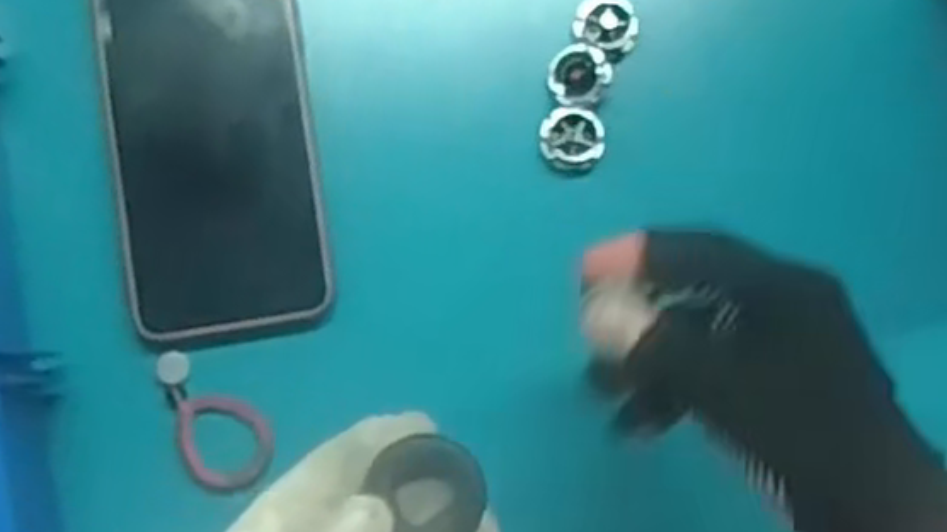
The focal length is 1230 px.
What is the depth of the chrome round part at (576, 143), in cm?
50.2
